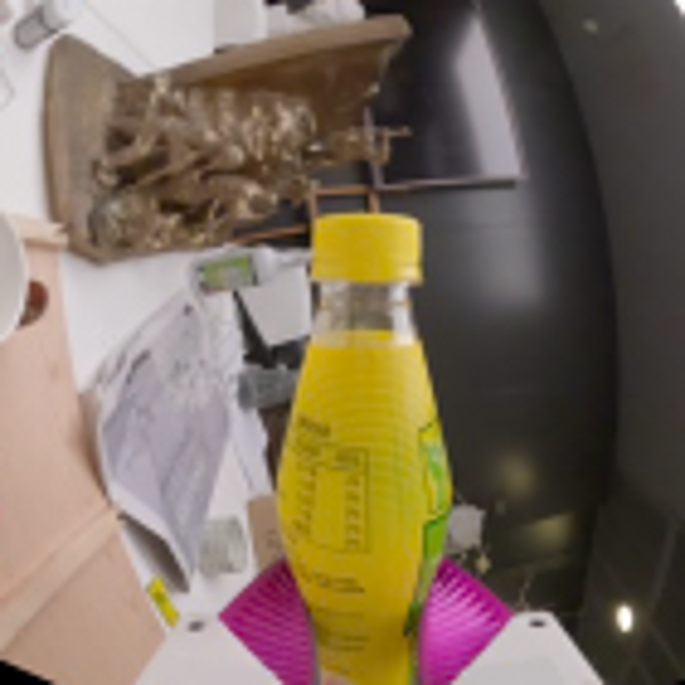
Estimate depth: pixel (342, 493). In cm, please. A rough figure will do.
Estimated at 10 cm.
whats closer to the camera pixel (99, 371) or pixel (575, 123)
That's pixel (99, 371).
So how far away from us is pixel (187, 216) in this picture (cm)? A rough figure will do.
59 cm.
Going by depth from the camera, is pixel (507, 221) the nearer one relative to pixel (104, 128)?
no
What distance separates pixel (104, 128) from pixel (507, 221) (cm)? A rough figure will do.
It comes to 241 cm.
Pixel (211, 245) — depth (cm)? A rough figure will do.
I'd say 78 cm.
